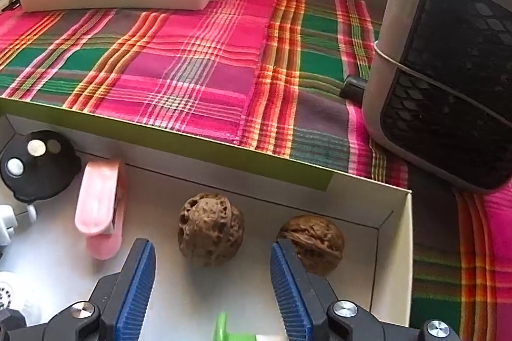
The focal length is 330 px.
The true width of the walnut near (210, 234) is 3 cm.
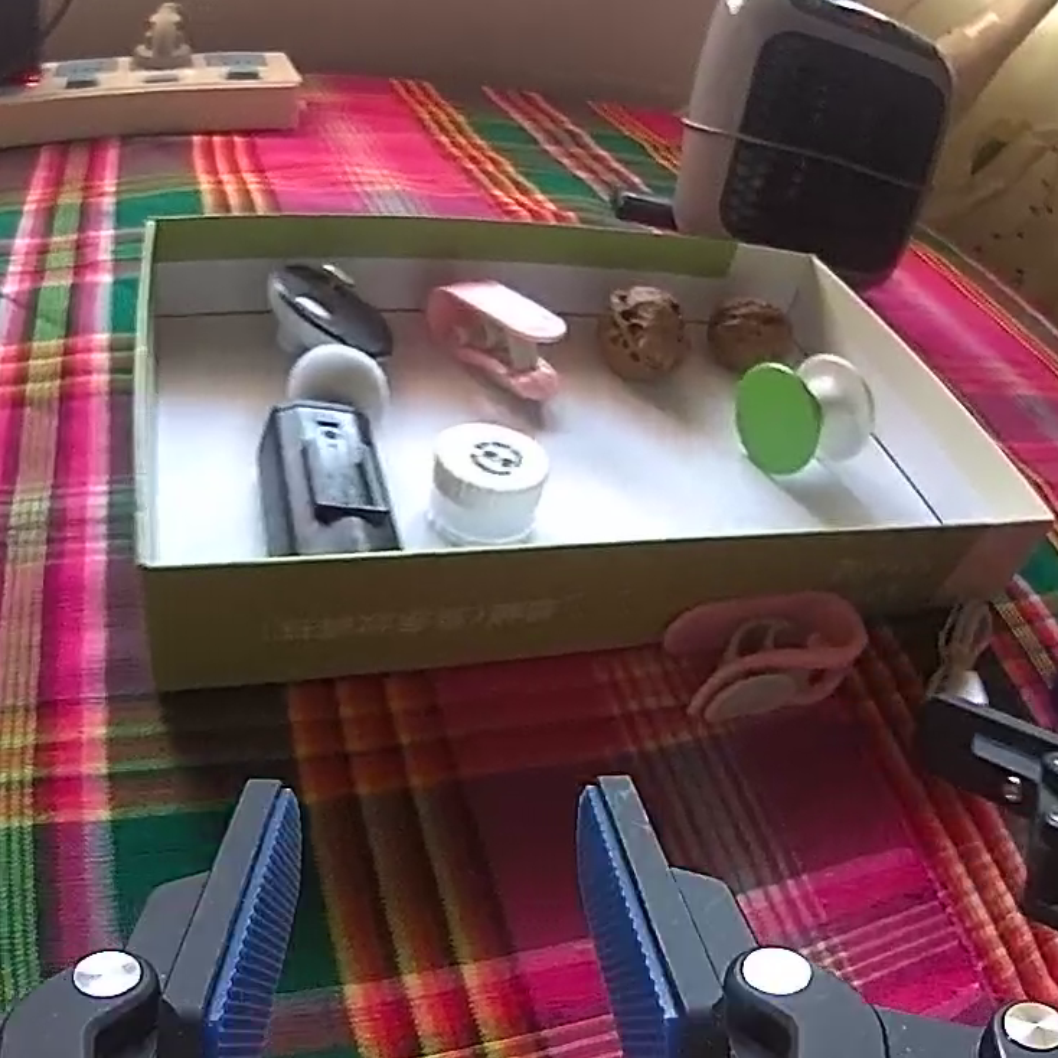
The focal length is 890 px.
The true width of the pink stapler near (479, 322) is 3 cm.
